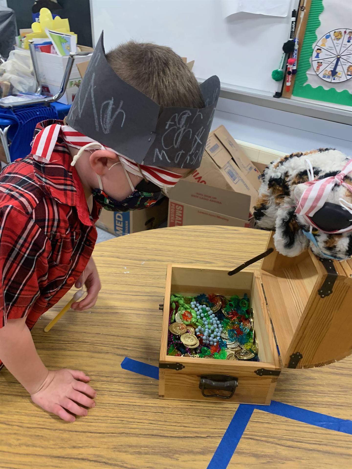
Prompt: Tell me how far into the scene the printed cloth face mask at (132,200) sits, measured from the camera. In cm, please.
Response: Estimated at 70 centimeters.

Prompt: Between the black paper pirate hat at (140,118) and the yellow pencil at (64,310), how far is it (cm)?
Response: About 36 centimeters, straight-line.

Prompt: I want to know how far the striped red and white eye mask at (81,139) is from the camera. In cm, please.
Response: I'd say 64 centimeters.

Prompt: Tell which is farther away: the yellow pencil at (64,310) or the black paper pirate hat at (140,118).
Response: The yellow pencil lies farther out.

